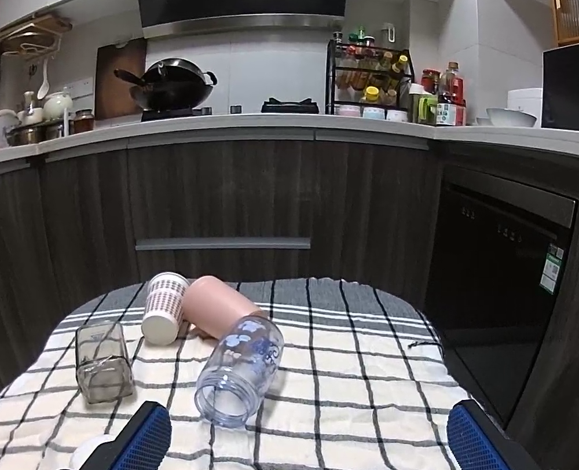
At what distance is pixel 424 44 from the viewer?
1.362 meters

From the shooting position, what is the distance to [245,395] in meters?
0.296

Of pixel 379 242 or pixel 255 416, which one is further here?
pixel 379 242

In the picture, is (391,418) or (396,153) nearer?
(391,418)

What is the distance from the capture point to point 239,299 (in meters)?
0.452

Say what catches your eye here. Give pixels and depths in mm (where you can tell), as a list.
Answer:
- dishwasher (495,266): 727 mm
- small table (361,312): 542 mm
- patterned paper cup (164,307): 448 mm
- pink cup (220,307): 445 mm
- clear blue-printed cup (242,368)
- smoky square glass (101,360)

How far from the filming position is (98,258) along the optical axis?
1153mm

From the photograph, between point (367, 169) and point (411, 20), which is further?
point (411, 20)

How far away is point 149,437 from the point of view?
0.277 ft

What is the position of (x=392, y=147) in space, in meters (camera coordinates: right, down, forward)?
(0.315, -0.281, 1.063)

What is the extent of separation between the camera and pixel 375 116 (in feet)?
4.318

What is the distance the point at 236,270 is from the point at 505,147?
875 millimetres

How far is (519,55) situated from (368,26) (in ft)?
2.259

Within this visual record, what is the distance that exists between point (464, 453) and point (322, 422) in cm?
26.3

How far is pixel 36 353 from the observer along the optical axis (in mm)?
1000

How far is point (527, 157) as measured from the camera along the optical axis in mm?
604

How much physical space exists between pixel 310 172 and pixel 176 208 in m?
0.437

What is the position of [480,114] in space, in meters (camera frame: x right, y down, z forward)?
(0.656, -0.455, 1.084)
